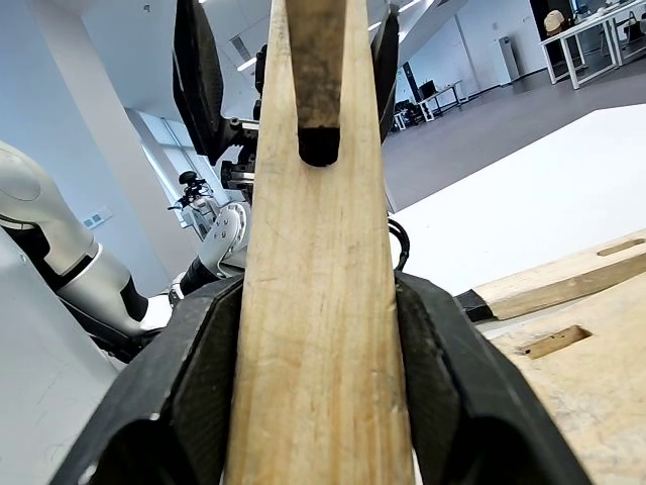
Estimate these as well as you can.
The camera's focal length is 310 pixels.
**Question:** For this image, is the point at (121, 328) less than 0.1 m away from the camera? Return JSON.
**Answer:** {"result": false}

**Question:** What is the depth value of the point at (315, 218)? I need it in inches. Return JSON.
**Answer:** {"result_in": 3.5}

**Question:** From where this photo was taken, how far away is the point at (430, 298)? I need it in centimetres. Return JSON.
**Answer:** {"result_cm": 7.1}

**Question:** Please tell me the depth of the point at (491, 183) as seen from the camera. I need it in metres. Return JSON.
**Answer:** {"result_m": 0.539}

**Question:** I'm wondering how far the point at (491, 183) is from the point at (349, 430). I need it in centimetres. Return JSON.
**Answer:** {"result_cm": 58.2}

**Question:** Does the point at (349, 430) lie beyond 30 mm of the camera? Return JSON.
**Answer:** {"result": true}

